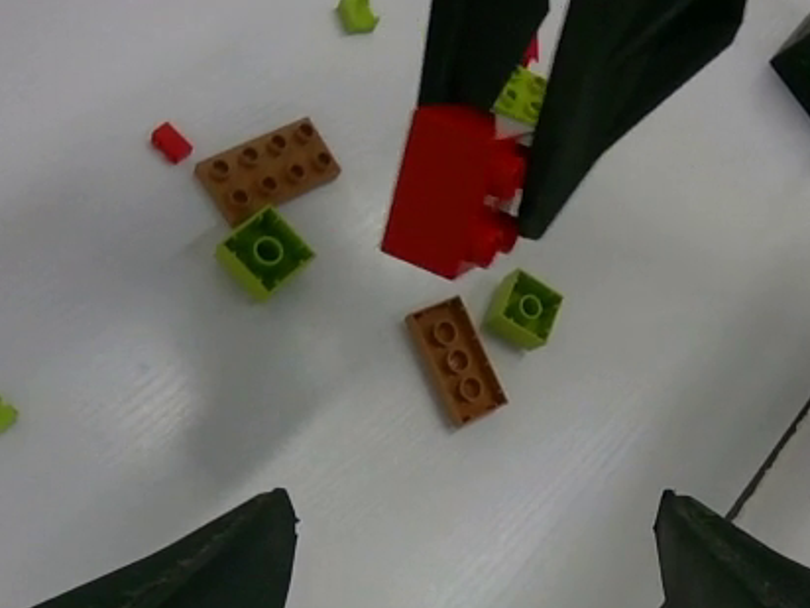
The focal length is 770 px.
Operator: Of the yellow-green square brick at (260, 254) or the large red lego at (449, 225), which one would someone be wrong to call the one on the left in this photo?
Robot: The large red lego.
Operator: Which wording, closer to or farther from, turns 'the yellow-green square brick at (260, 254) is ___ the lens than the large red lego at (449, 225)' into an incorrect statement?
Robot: Closer to.
